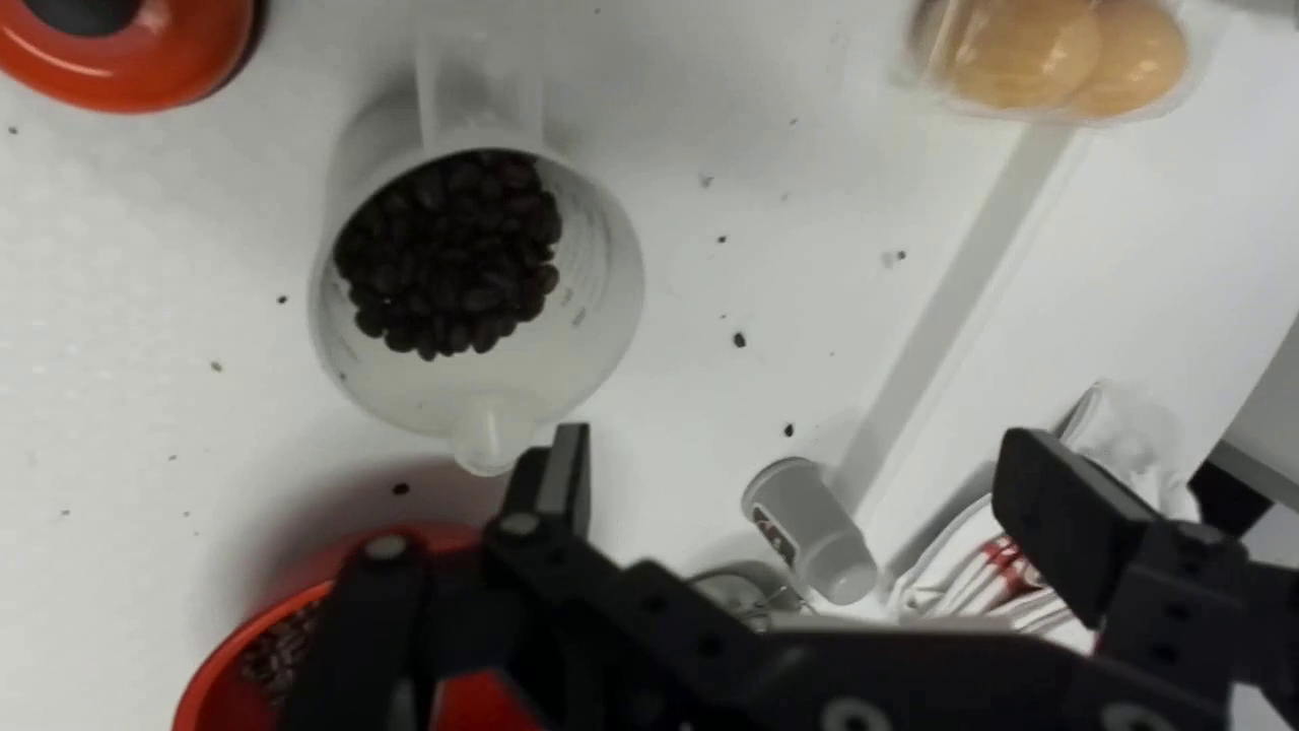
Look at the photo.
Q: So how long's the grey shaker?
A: 7.8 centimetres end to end.
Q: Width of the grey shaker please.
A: About 3.9 centimetres across.
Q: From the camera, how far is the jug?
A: Looks like 21.3 centimetres.
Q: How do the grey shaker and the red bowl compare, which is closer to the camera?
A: Looks like the red bowl.
